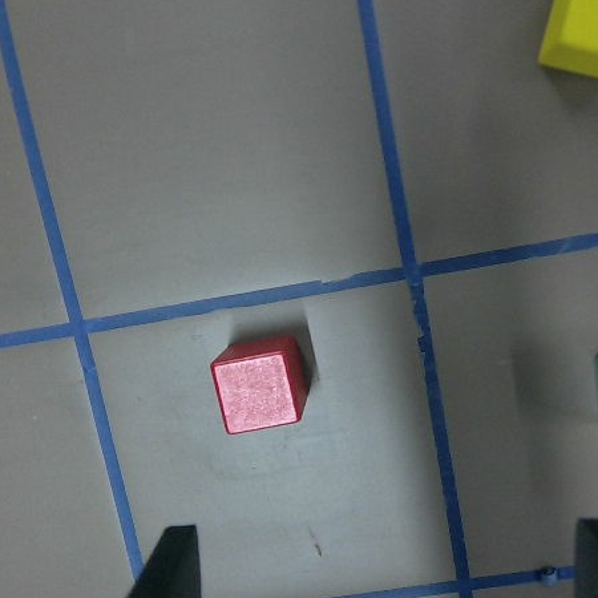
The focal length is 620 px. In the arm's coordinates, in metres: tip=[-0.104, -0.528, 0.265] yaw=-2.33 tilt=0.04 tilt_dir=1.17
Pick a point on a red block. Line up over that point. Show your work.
Red block: pixel (258, 375)
Going straight down, the gripper lands at: (370, 346)
Gap right in the image ≈ -0.073 m
Gap up in the image ≈ -0.010 m
Image right, in the arm's axes = (cos(yaw), sin(yaw)) = (cos(-2.33), sin(-2.33)) = (-0.688, -0.725)
Image up, in the arm's axes = (-sin(yaw), cos(yaw)) = (0.725, -0.688)
Move = gap right · image right + gap up · image up = -0.073 · (-0.688, -0.725) + (-0.010) · (0.725, -0.688) = (0.043, 0.060) m
Target = tip + move = (-0.104, -0.528) + (0.043, 0.060) = (-0.061, -0.468) m
Length of the move = √(0.043² + 0.060²) = 0.074 m
Lined up already (within 0.02 m)? 0.074 ≥ 0.02, so no
